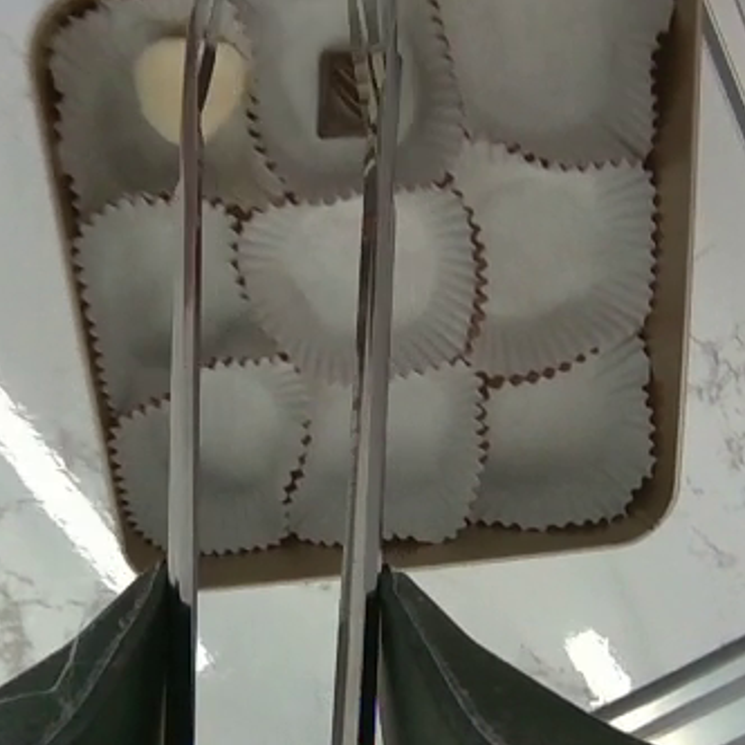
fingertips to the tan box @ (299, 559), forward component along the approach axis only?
9.3 cm

